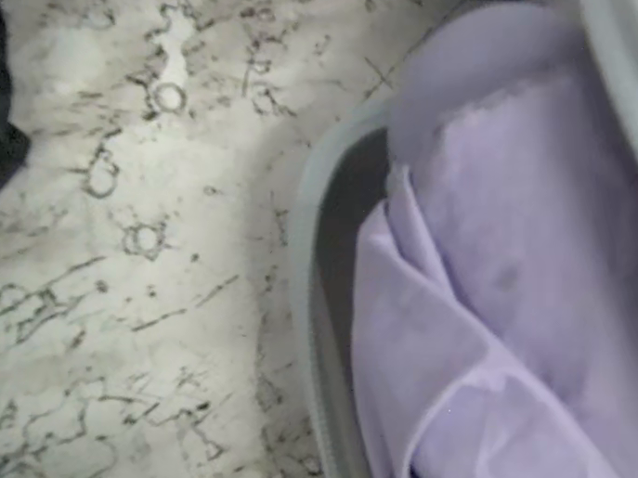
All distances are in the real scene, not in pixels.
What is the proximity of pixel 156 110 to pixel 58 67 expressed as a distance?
17 mm

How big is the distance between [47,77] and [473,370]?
0.306ft

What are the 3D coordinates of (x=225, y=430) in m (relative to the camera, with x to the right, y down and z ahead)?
(-0.016, 0.034, 0.117)

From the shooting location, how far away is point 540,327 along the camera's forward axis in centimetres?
7.9

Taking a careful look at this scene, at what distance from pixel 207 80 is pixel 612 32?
0.276 ft

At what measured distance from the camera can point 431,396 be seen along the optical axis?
0.078 meters

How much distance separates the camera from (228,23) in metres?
0.135

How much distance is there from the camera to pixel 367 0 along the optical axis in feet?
0.464

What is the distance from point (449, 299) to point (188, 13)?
0.272 ft

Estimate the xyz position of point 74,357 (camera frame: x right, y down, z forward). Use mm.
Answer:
(-41, 20, 116)

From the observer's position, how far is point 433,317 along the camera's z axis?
0.081 meters

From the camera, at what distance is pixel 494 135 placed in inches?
3.23

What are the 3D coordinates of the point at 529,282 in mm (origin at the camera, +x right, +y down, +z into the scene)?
(29, 6, 80)

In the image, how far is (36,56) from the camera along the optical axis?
0.127 metres

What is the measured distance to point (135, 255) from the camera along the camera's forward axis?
122 mm

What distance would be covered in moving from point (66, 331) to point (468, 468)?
76 millimetres

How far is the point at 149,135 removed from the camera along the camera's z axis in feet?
0.418
